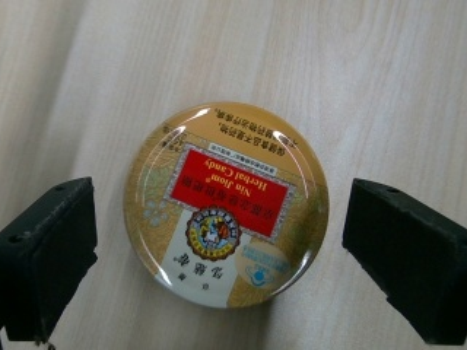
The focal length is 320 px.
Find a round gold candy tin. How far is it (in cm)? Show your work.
Location: (225, 194)
Endpoints: (226, 102), (226, 306)
Size in the image = 306 - 102 = 204 px
True size ≈ 7.0 cm
Depth = focal length × true size / size in the image = 320 × 7.0 / 204 = 11.0 cm
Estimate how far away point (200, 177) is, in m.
0.110
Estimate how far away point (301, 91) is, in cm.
13.8
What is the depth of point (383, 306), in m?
0.129
